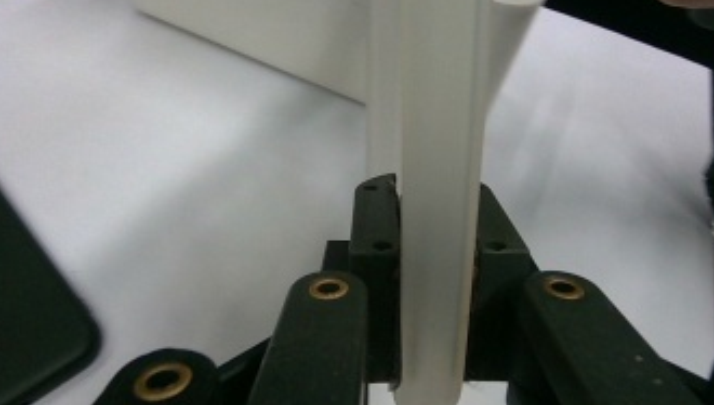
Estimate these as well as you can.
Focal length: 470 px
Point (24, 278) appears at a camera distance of 8 inches.
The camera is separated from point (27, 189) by 9 inches.
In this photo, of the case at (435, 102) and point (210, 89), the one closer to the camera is the case at (435, 102).
